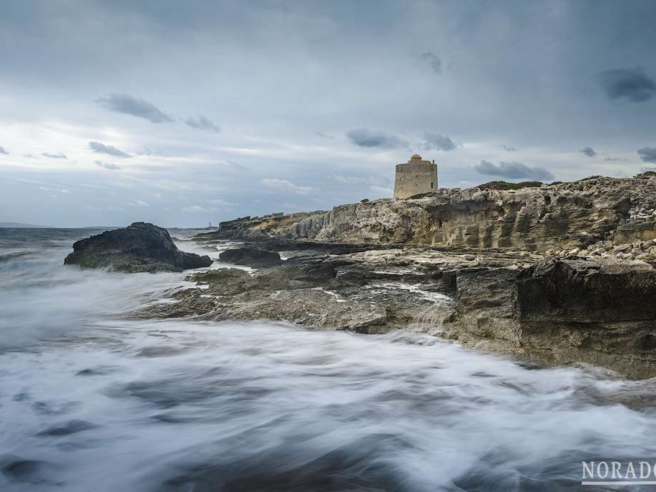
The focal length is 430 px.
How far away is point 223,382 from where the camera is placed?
613 centimetres

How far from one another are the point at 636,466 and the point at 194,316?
7.55 meters

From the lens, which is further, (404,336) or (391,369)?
(404,336)

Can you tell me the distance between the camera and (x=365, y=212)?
34.1 metres

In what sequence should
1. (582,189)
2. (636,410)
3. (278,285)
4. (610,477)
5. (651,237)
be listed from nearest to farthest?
(610,477), (636,410), (278,285), (651,237), (582,189)

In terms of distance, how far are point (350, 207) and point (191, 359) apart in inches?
1211

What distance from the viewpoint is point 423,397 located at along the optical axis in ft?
17.8

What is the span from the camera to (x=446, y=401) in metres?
5.33

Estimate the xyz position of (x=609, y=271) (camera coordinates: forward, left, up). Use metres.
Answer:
(5.99, -3.88, -0.35)

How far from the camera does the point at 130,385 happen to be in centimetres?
579

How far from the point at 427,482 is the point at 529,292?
12.1 ft

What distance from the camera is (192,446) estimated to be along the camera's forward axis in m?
4.36

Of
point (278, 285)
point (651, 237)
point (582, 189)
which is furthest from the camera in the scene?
point (582, 189)

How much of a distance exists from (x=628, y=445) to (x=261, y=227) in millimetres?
51728

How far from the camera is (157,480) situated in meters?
3.73

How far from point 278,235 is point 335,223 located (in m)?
13.3

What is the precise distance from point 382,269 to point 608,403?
8.22 meters

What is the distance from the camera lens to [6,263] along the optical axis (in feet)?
68.2

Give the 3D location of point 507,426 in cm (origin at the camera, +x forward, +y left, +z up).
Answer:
(466, -193, -195)

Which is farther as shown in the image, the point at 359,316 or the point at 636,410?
the point at 359,316

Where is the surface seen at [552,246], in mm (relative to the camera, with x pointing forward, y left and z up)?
(20347, -10532, -39)

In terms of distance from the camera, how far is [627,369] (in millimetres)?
5442

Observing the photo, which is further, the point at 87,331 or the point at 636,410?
the point at 87,331
